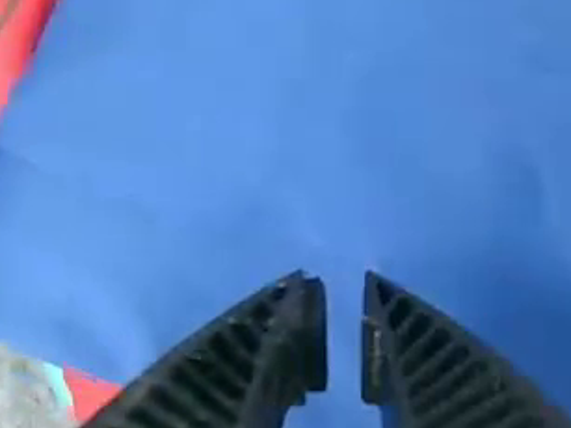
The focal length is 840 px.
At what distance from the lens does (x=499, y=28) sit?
0.673 ft

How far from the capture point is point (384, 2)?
206mm

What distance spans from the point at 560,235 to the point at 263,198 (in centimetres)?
7.6

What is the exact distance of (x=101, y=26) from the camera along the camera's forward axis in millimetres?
207

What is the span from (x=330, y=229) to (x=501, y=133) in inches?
1.94

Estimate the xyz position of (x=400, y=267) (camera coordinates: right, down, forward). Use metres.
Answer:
(0.029, 0.013, 0.208)

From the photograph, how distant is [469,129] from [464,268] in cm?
3.5

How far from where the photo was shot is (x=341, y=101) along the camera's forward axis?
0.21 meters

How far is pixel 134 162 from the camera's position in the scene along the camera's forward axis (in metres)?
0.21

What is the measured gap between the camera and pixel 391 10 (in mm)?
206

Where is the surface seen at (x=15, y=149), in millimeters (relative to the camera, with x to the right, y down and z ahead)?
(-63, -15, 209)

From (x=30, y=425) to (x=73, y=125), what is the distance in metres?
0.11

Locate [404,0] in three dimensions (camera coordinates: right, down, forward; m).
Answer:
(0.029, -0.053, 0.205)

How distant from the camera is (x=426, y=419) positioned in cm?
10.1

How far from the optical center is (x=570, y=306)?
20.8 cm

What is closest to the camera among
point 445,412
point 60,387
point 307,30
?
point 445,412

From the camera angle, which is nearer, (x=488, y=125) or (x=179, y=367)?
(x=179, y=367)

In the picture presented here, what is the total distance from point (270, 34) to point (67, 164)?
57mm

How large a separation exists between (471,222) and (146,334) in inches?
3.29

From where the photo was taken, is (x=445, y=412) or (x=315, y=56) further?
(x=315, y=56)

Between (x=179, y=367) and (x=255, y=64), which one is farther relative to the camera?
(x=255, y=64)

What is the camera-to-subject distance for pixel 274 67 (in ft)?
0.68

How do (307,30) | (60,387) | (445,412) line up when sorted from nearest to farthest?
(445,412)
(307,30)
(60,387)
